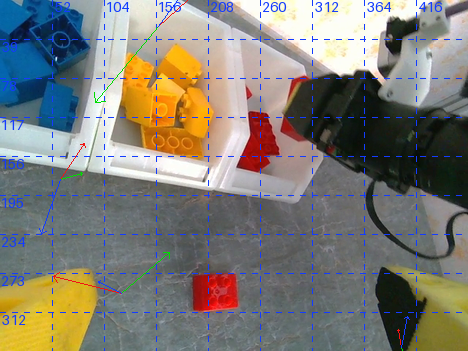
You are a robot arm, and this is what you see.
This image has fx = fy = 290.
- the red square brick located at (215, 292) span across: 43 millimeters
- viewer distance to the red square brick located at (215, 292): 267 millimeters
